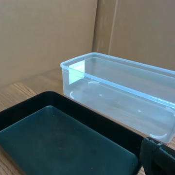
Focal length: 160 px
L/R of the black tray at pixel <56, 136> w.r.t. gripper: Left
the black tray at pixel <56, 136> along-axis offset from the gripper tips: 0.186 m
